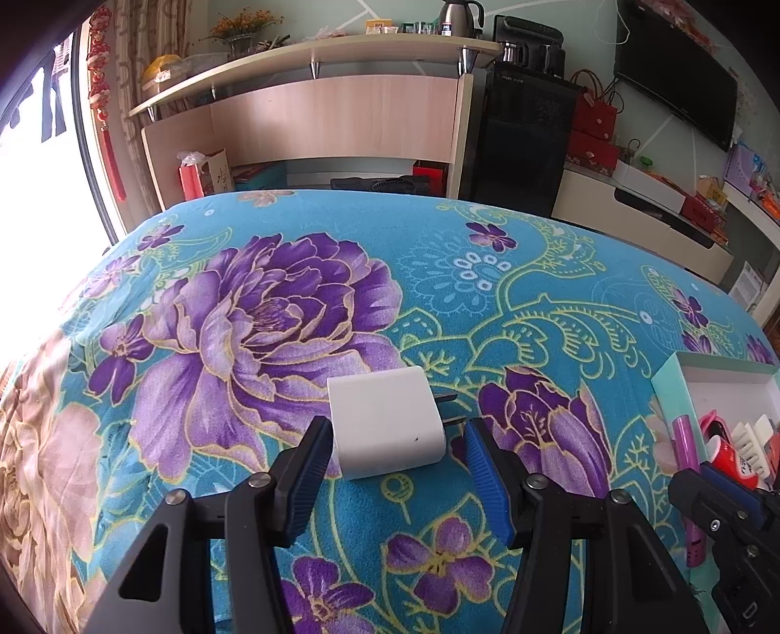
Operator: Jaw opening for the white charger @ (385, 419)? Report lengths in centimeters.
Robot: 4.1cm
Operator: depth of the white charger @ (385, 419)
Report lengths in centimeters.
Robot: 11.2cm
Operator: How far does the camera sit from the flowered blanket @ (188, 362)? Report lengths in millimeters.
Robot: 152mm
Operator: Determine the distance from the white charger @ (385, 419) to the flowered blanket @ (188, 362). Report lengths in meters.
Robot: 0.131m
